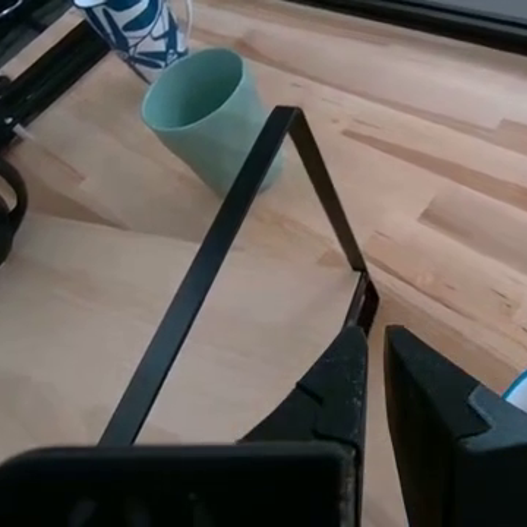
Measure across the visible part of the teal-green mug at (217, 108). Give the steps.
Actual size ≈ 7.9 cm
Edge pixels: (175, 153), (249, 75)
Size in the image = sqrt((249 - 175)^2 + (153 - 75)^2) = 108 px
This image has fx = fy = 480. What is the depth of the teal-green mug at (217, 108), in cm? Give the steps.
Distance from the camera = focal length * actual size / size in the image = 480 * 7.9 / 108 = 35.1 cm
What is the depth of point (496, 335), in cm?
29.7
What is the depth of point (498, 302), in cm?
30.8
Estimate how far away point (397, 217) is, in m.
0.363
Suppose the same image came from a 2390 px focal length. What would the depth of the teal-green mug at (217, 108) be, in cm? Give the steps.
Distance from the camera = focal length * actual size / size in the image = 2390 * 7.9 / 108 = 174.8 cm
